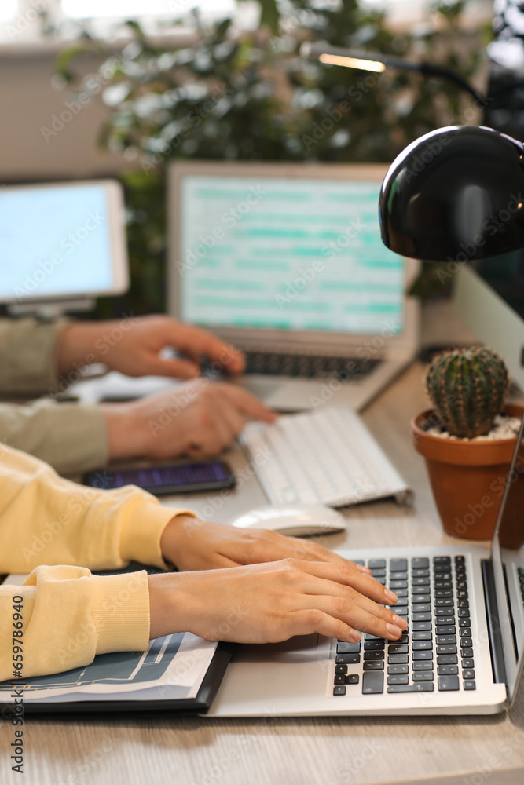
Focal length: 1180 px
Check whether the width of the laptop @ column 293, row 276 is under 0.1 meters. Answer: nope
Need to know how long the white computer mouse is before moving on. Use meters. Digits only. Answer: 0.10
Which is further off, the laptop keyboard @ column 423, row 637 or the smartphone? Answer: smartphone
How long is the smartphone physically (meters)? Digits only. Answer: 0.15
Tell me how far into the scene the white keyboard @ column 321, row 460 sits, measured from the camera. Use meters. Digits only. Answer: 1.22
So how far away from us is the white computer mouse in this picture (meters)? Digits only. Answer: 1.08
